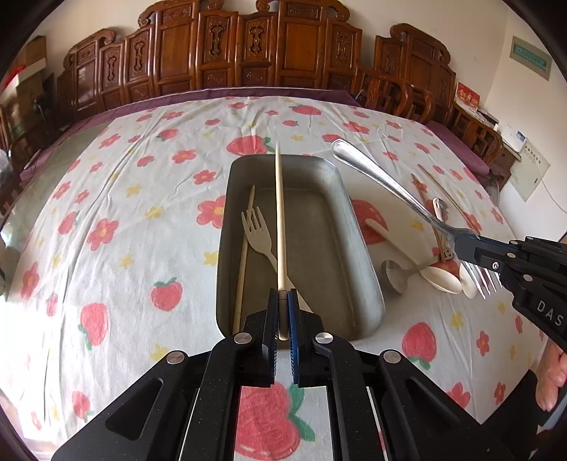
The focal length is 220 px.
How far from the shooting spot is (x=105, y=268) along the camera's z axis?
193 millimetres

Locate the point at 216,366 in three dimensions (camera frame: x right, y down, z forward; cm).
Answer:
(-2.2, 4.2, 6.2)

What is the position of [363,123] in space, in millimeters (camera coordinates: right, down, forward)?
(207, -304, 479)

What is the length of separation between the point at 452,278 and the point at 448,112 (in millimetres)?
1613

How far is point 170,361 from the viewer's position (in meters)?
0.06

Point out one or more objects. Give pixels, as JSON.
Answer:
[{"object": "red sign", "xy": [467, 95]}]

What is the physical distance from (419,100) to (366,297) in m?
0.97

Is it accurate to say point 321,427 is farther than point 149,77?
No

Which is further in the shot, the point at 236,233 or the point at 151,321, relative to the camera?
the point at 236,233

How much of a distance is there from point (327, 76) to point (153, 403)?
137.5 cm

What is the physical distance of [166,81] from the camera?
2.821ft

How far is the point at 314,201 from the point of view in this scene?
277mm

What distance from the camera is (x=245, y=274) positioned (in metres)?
0.21

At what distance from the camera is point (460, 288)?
0.649ft

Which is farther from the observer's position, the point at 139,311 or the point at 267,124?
the point at 267,124

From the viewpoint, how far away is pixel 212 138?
0.36 m

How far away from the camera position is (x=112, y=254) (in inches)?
8.08

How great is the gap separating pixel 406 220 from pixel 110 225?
420 mm
